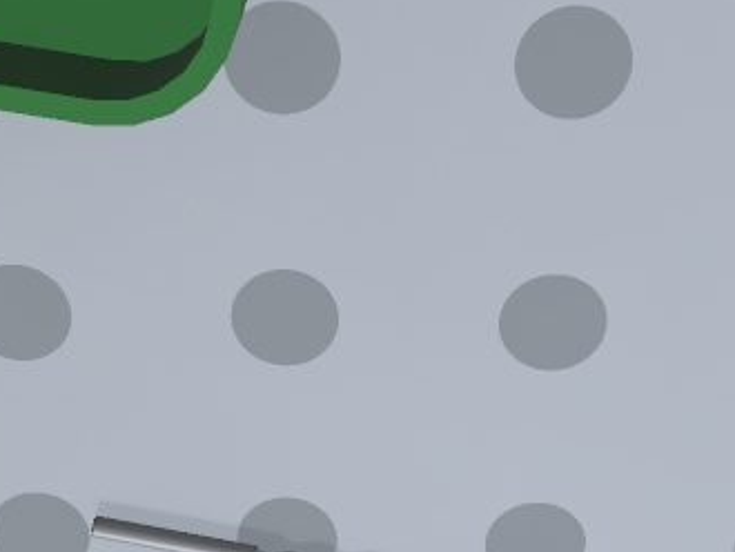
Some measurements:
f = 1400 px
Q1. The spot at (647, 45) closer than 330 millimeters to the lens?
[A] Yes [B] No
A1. A

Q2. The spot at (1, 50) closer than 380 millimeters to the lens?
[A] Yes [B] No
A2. A

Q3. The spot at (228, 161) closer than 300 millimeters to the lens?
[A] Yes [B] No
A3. A

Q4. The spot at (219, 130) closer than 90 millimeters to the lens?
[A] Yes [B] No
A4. B

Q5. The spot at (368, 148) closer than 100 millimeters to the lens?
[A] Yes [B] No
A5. B

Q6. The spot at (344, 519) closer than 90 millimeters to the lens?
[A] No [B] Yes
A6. A

